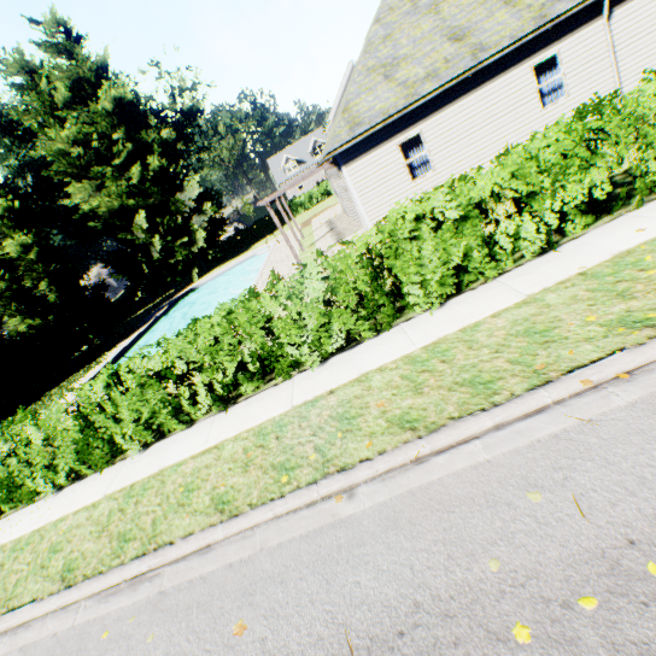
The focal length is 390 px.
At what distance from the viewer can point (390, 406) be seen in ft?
16.8

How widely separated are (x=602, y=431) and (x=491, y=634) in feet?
6.62

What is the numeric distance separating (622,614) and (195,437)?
6.42 m

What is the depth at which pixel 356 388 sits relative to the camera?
5.91 meters

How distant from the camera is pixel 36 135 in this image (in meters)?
50.5

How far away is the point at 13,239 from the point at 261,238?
23.6 meters

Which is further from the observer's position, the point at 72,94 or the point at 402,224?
the point at 72,94

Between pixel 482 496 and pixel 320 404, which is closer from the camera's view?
pixel 482 496

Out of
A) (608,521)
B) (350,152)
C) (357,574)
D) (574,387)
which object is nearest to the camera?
(608,521)

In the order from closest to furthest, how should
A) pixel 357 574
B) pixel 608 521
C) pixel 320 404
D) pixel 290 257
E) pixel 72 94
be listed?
pixel 608 521
pixel 357 574
pixel 320 404
pixel 290 257
pixel 72 94

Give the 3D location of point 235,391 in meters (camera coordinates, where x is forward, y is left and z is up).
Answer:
(8.42, 2.07, -1.43)

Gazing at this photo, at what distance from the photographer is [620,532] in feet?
9.13

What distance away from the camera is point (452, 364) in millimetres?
5289

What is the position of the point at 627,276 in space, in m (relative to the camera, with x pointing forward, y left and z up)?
(5.19, -3.80, 0.63)

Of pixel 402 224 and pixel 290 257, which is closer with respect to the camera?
pixel 402 224

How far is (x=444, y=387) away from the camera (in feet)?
16.2

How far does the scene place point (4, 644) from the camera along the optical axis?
468 centimetres

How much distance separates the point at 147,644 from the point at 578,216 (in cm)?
843

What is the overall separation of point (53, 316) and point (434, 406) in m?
36.2

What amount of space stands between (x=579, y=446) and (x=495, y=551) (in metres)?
1.25

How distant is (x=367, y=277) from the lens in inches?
267

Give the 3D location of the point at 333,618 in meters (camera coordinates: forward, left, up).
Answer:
(3.12, -0.04, -2.43)

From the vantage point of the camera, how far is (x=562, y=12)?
1347cm
